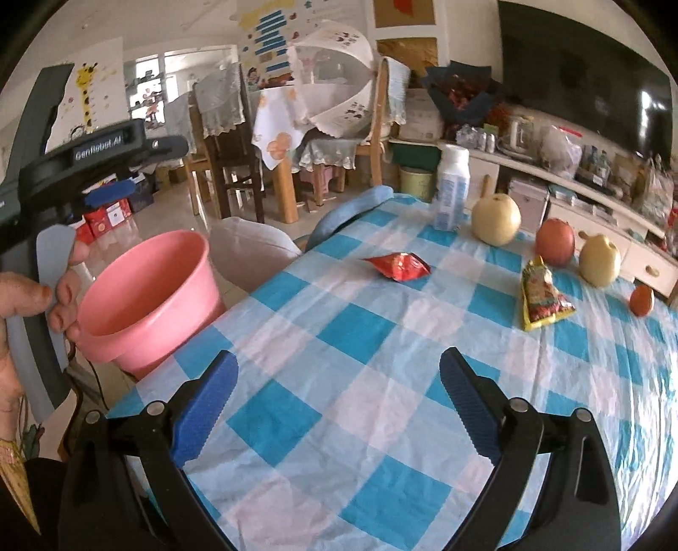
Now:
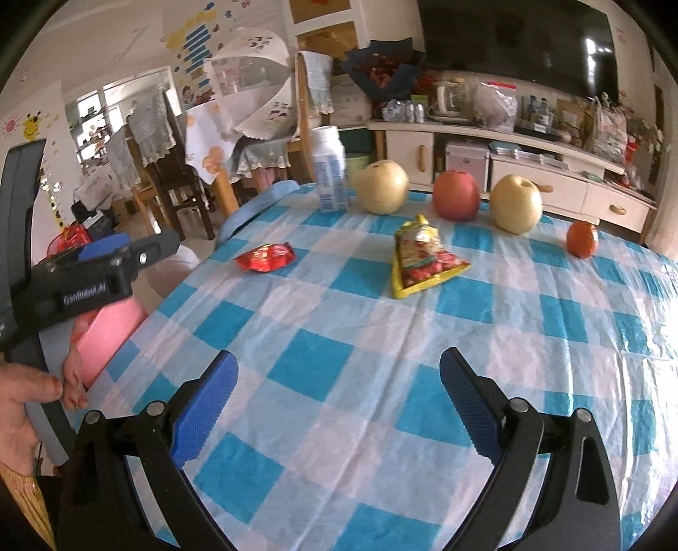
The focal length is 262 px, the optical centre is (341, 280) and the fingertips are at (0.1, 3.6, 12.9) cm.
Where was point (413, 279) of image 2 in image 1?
[539, 315]
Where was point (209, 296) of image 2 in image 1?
[329, 295]
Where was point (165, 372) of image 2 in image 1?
[282, 380]
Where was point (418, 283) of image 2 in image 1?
[541, 319]
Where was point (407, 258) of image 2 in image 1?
[534, 295]
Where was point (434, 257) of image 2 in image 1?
[556, 299]
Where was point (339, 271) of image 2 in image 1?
[471, 295]
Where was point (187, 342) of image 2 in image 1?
[310, 346]
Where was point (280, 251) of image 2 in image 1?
[416, 263]
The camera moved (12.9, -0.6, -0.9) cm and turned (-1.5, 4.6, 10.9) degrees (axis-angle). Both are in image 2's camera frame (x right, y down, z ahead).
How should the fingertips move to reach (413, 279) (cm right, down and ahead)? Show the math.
In image 1: (539, 315)
Lens distortion: too large to triangulate
Depth by eye ≈ 24.8 cm
Right of the camera ≈ 7.0 cm
Down from the camera ≈ -0.1 cm
From the fingertips = (right, down, depth) - fingertips = (7.0, -0.1, 24.8) - (0.1, 3.6, 12.9) = (6.9, -3.7, 11.9) cm
Between the fingers? no
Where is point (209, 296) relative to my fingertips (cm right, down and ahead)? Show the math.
In image 1: (329, 295)
Lens distortion: too large to triangulate
Depth by eye ≈ 29.2 cm
Right of the camera ≈ -16.2 cm
Down from the camera ≈ 1.9 cm
From the fingertips = (right, down, depth) - fingertips = (-16.2, 1.9, 29.2) - (0.1, 3.6, 12.9) = (-16.3, -1.7, 16.3) cm
Between the fingers? no
